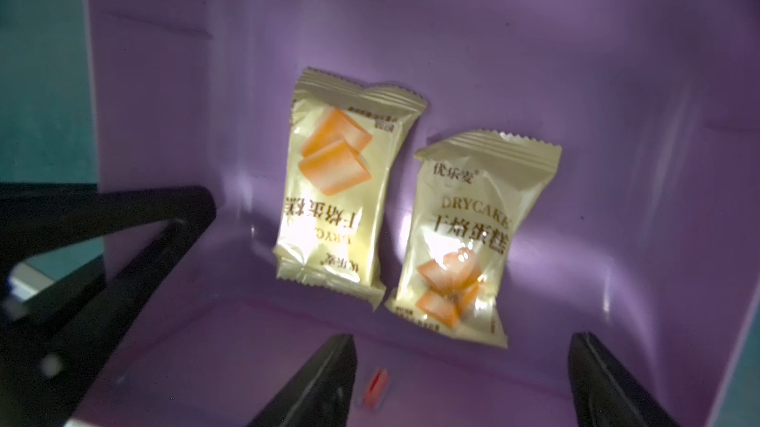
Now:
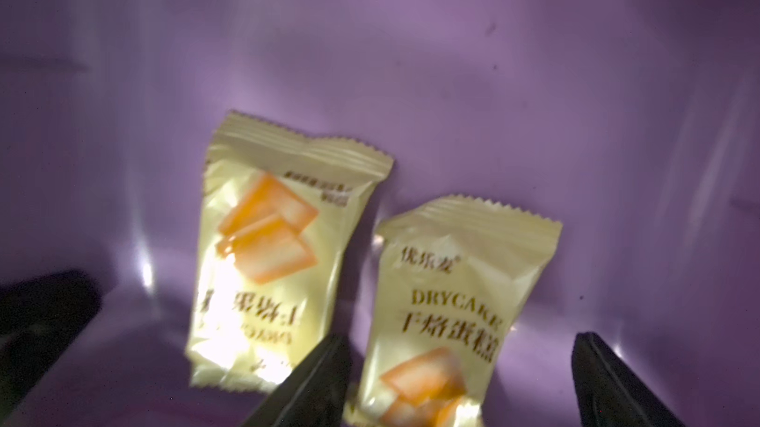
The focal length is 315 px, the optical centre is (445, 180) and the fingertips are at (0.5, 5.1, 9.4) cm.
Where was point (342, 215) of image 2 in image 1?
[389, 139]
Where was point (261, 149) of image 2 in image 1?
[330, 92]
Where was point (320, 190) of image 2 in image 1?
[374, 120]
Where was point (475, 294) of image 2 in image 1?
[490, 201]
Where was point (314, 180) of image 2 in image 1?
[369, 113]
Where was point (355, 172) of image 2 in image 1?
[399, 108]
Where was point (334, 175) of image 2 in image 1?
[383, 110]
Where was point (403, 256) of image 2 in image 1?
[435, 170]
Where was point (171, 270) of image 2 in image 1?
[263, 194]
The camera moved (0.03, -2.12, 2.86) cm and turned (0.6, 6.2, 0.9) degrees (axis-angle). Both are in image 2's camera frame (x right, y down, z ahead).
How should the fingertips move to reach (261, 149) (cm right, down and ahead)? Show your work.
Match in image 1: (330, 92)
Lens distortion: small, but non-square pixels can throw off triangulation
Estimated depth ≈ 10.1 cm
Right of the camera = (x - centre x) · depth / focal length = (261 - 445) · 10.1 / 315 = -5.9 cm
Down from the camera = (y - centre y) · depth / focal length = (149 - 180) · 10.1 / 315 = -1.0 cm
From the fingertips = (right, down, depth) - fingertips = (-5.9, -1.0, 10.1) - (0.5, 5.1, 9.4) = (-6.4, -6.1, 0.7) cm
Would the fingertips close on that exact spot? no
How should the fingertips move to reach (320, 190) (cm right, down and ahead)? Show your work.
Match in image 1: (374, 120)
Lens distortion: small, but non-square pixels can throw off triangulation
Estimated depth ≈ 9.8 cm
Right of the camera = (x - centre x) · depth / focal length = (320 - 445) · 9.8 / 315 = -3.9 cm
Down from the camera = (y - centre y) · depth / focal length = (190 - 180) · 9.8 / 315 = 0.3 cm
From the fingertips = (right, down, depth) - fingertips = (-3.9, 0.3, 9.8) - (0.5, 5.1, 9.4) = (-4.4, -4.8, 0.4) cm
Would the fingertips close on that exact spot? no
